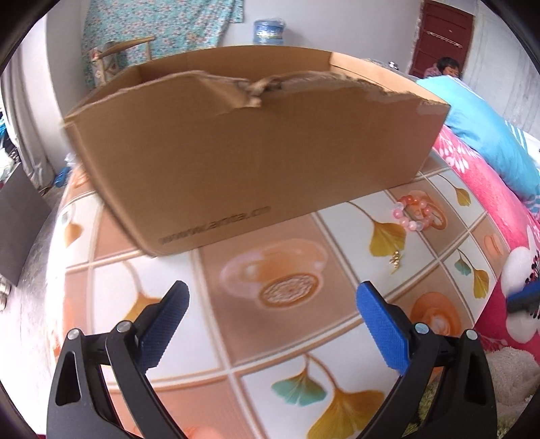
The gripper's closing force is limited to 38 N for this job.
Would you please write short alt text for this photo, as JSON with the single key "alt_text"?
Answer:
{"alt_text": "A brown cardboard box on a table with a tile-like pattern, seen past two dark gripper fingers"}
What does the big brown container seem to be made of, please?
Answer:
Cardboard
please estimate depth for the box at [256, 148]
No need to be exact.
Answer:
~4 in
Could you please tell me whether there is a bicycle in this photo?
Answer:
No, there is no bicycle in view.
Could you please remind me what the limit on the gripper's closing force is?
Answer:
The gripper's closing force is limited to 38 N.
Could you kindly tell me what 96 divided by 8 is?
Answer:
It is 12
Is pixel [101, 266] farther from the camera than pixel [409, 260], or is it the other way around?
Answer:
pixel [409, 260]
